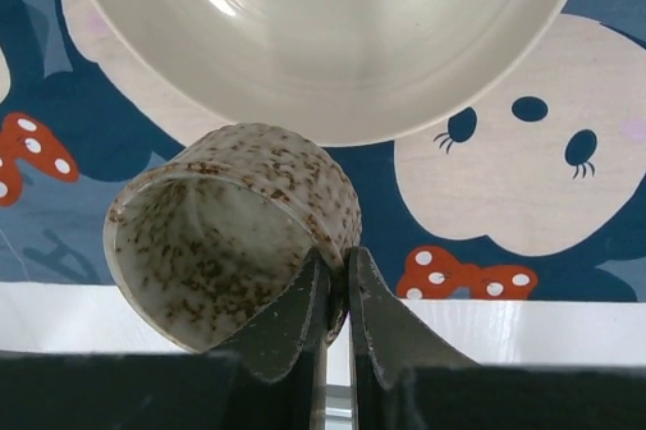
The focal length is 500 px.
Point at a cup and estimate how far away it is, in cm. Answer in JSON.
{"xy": [209, 234], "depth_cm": 17.2}
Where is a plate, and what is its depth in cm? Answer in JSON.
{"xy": [337, 9], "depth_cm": 21.3}
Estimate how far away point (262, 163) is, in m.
0.130
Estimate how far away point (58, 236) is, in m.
0.334
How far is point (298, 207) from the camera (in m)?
0.124
